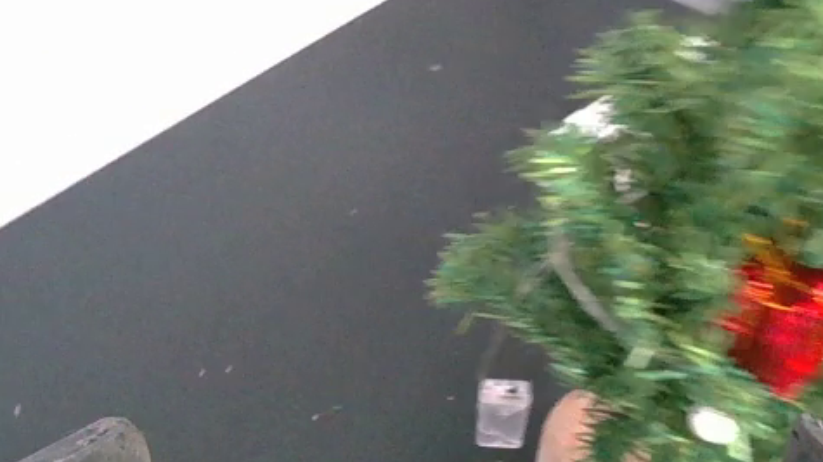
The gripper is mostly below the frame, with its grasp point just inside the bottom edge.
Horizontally, the foliage @ <759, 116> is offset from the gripper to the right.
For the fingertips to be even with the foliage @ <759, 116>, the arm must advance 11.9 centimetres.
